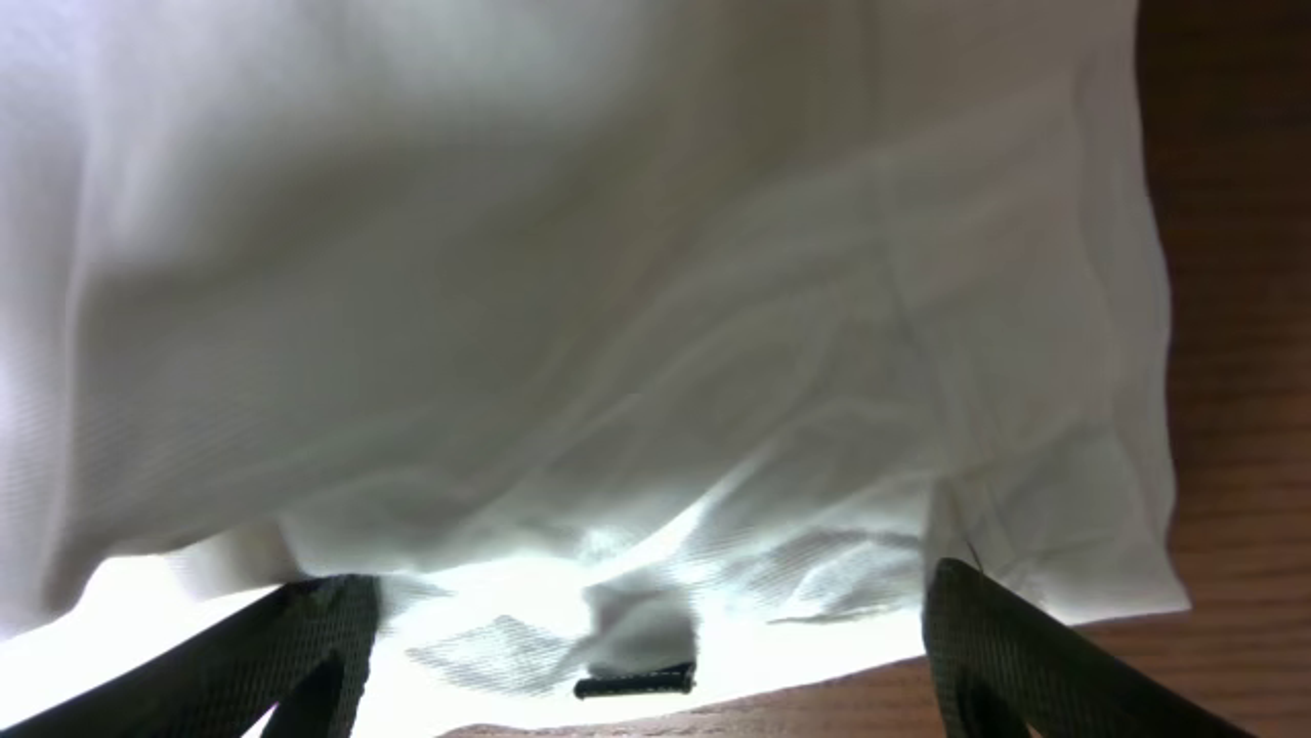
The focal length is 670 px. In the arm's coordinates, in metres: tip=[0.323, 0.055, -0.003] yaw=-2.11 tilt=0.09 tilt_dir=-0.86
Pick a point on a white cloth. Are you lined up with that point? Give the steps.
White cloth: at (615, 308)
Where the gripper would land: (647, 584)
Gap right in the picture ~ -0.005 m
Gap up in the picture ~ 0.043 m
Picture right, in the arm's axes = (cos(yaw), sin(yaw)) = (cos(-2.11), sin(-2.11)) = (-0.513, -0.858)
Picture up, in the arm's axes = (-sin(yaw), cos(yaw)) = (0.858, -0.513)
Move = gap right * picture right + gap up * picture up = -0.005 * (-0.513, -0.858) + 0.043 * (0.858, -0.513) = (0.039, -0.018) m
New position = tip + move = (0.323, 0.055) + (0.039, -0.018) = (0.362, 0.037) m
Distance to move = sqrt(0.039**2 + (-0.018)**2) = 0.043 m
Lined up (within 0.02 m)? 0.043 >= 0.02, so no
